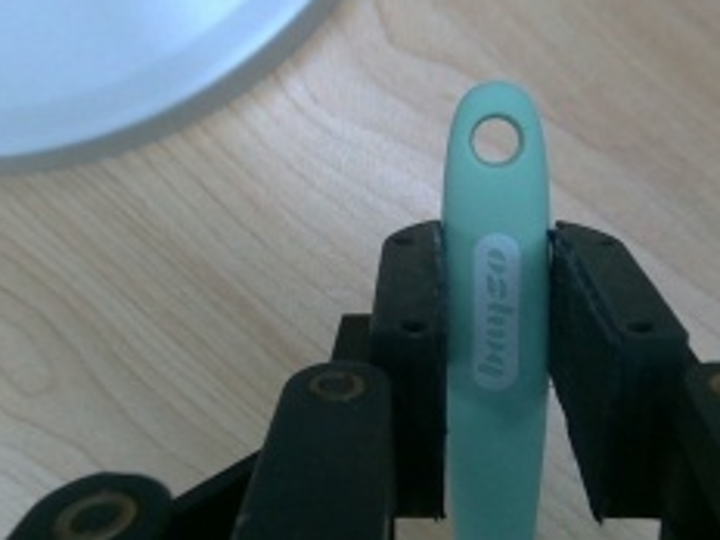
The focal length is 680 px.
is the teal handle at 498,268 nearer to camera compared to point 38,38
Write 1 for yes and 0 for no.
1
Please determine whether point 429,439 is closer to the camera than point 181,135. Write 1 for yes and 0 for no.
1
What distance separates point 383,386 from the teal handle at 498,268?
3.6 cm
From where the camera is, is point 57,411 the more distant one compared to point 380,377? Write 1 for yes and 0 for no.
1
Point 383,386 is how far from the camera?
7.2 cm
